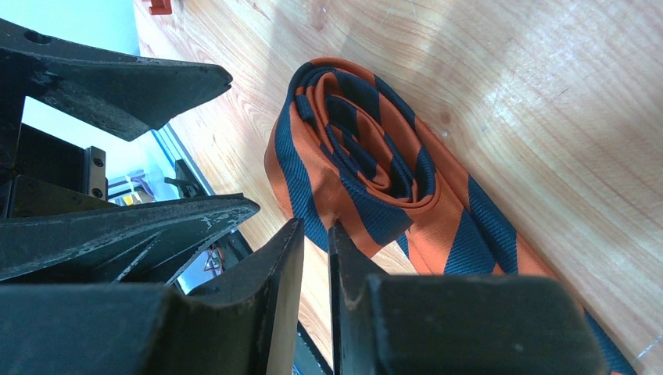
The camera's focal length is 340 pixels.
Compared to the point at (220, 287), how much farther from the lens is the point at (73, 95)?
~0.081 metres
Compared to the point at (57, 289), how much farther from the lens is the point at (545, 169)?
~0.086 metres
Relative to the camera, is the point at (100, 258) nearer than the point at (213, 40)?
yes
